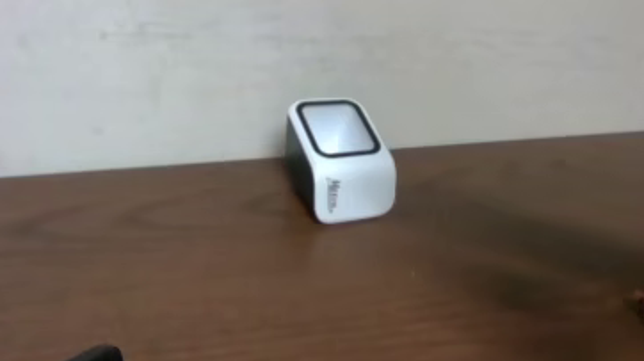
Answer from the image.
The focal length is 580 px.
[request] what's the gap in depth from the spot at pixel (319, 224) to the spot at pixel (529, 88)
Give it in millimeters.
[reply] Approx. 205 millimetres.
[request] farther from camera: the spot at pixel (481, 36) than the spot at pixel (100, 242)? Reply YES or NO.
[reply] YES.
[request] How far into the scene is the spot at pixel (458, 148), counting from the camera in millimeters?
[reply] Approx. 770 millimetres.
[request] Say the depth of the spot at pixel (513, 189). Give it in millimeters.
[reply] Approx. 679 millimetres.
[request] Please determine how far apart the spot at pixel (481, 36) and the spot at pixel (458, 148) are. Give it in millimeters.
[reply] Approx. 152 millimetres.
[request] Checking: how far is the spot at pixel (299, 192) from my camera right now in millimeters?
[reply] Approx. 629 millimetres.
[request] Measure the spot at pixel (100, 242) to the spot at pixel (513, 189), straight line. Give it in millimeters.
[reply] Approx. 449 millimetres.
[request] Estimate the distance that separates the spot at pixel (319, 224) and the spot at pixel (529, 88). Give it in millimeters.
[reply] Approx. 397 millimetres.
